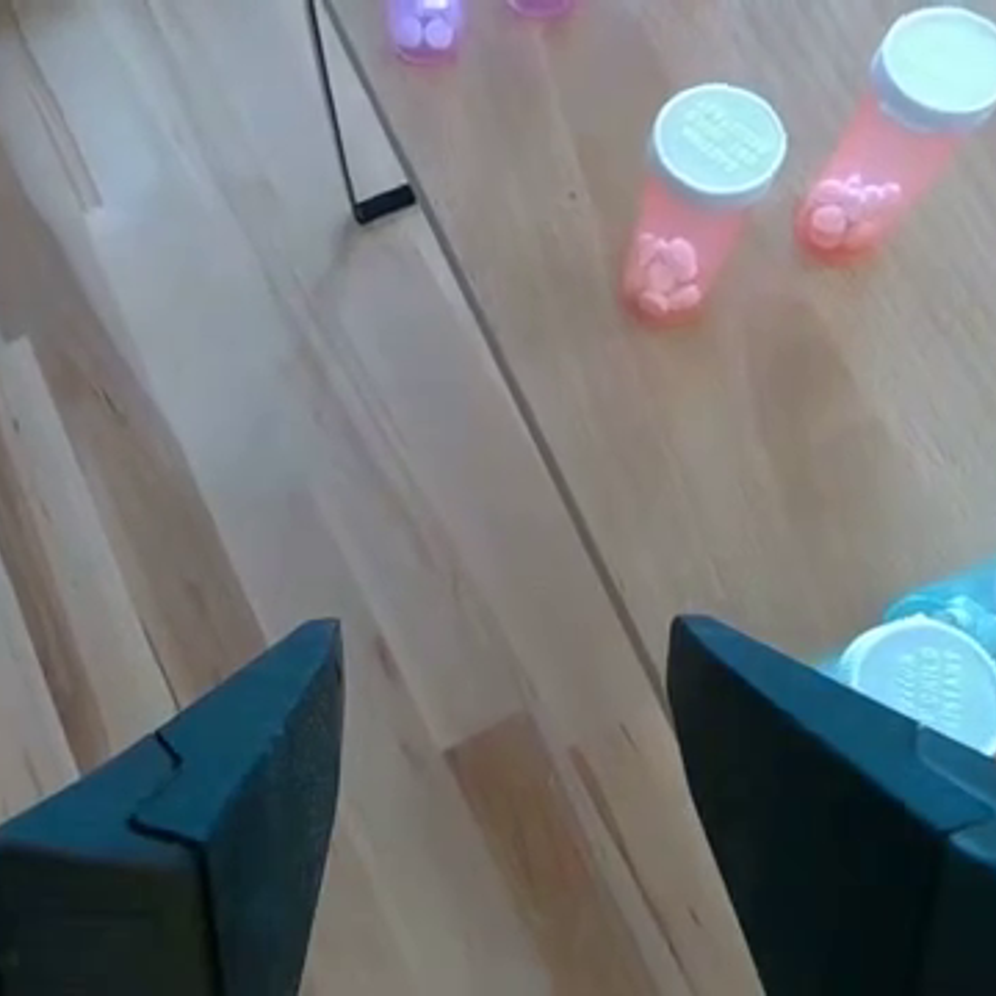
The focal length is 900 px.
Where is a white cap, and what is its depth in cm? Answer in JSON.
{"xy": [715, 128], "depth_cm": 18.9}
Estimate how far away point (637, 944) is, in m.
0.33
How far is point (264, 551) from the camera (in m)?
0.37
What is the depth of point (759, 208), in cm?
24.1
